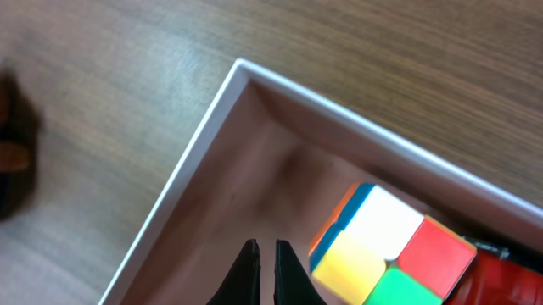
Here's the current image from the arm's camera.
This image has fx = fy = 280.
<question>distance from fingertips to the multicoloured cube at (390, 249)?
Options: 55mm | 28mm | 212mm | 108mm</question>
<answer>55mm</answer>
